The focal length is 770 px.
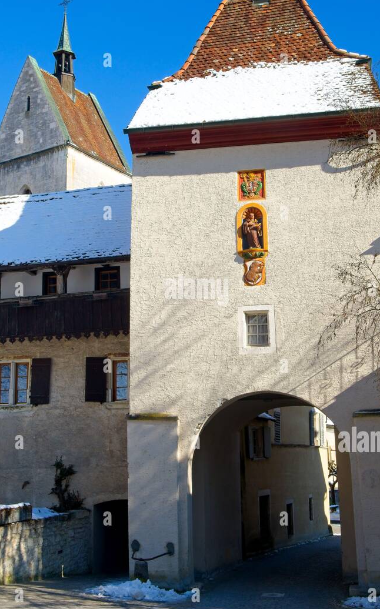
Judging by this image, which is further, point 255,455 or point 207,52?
point 255,455

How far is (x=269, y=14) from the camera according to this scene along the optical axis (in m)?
18.8

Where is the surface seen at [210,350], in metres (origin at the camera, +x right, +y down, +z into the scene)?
(0.41, 0.92, 15.26)

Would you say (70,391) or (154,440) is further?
(70,391)

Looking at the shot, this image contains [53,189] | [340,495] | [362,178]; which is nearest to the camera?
[362,178]

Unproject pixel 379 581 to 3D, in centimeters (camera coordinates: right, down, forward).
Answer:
(333, 487, 1347)

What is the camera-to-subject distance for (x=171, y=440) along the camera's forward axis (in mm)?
14954

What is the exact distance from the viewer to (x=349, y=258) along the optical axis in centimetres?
1506

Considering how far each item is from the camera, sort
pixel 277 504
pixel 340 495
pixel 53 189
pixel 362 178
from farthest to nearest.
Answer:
pixel 53 189 > pixel 277 504 > pixel 340 495 > pixel 362 178

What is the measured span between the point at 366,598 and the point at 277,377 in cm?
424

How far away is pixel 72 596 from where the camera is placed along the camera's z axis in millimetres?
13940

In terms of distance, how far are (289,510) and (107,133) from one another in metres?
30.4

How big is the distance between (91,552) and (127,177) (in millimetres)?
31842

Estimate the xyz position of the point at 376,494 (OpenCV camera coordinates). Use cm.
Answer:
(337, 342, 1381)

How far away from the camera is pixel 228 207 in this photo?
15.8m

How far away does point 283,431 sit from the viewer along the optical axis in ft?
91.1

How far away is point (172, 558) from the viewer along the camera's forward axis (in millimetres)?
14433

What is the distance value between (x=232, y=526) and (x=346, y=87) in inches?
439

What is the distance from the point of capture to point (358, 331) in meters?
14.6

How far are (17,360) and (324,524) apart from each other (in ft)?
55.7

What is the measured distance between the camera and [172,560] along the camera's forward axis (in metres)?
14.4

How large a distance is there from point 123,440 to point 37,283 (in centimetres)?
508

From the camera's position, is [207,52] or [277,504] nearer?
[207,52]
